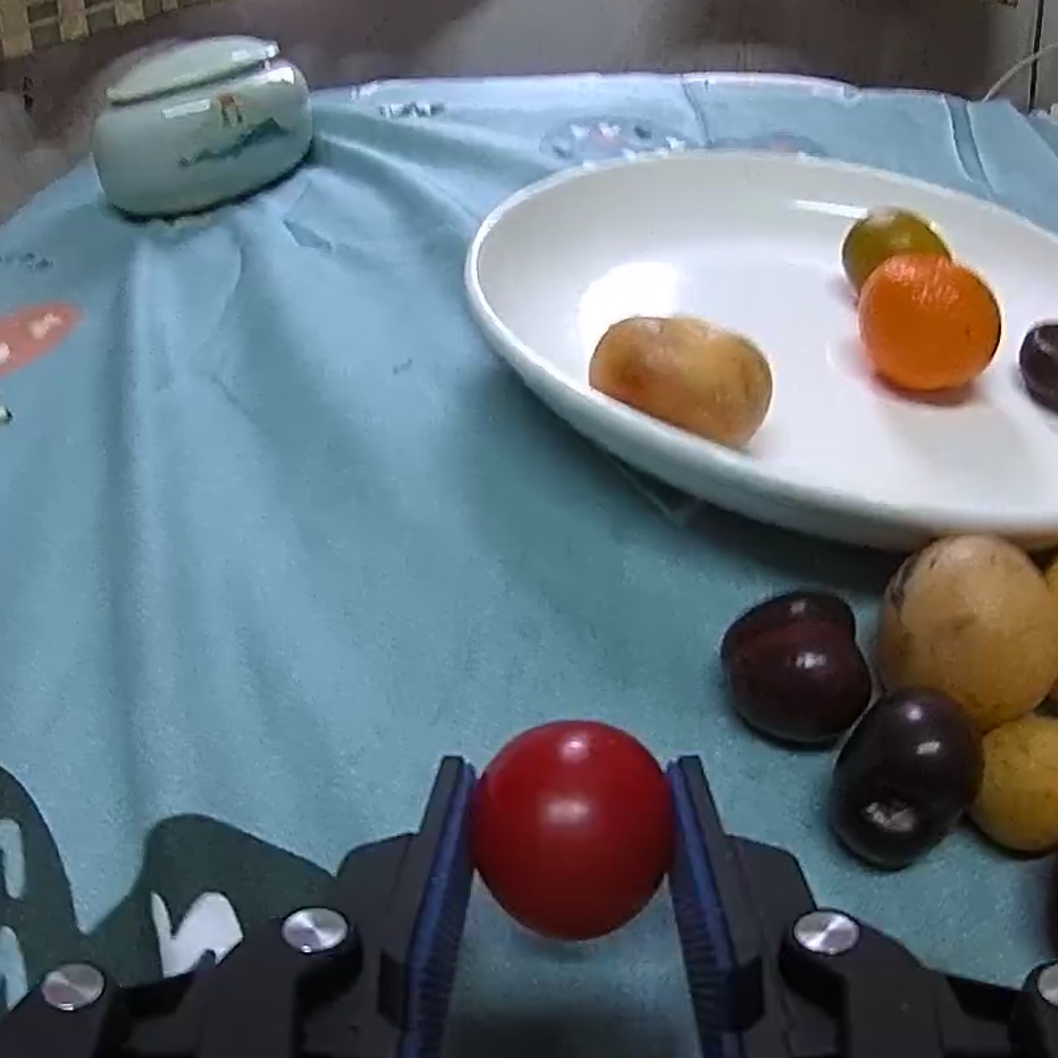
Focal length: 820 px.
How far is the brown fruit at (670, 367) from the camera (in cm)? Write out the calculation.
Actual span ≈ 4.5 cm
Endpoints: (597, 338), (768, 406)
Span in the image = √((768 − 597)² + (406 − 338)²) = 184 px
Distance = focal length × actual span / span in the image = 820 × 4.5 / 184 = 20.1 cm
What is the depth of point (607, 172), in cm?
30.9
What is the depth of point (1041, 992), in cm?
6.2
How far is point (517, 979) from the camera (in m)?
0.12
